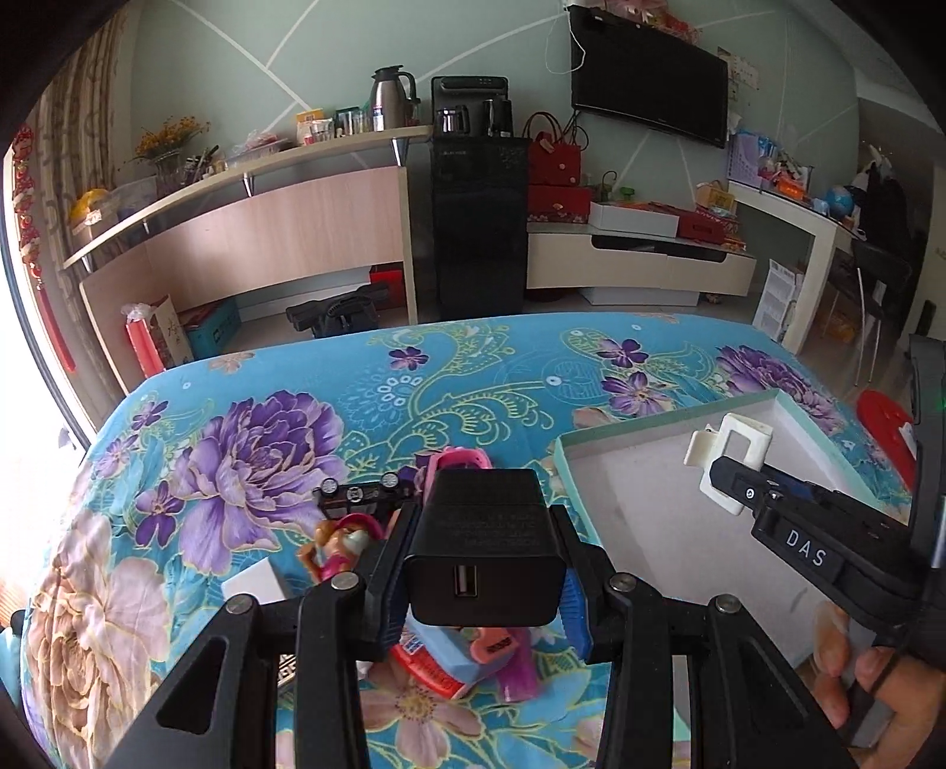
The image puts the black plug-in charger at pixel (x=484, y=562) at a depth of 8.3 centimeters.
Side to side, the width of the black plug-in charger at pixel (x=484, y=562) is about 3.7 centimeters.
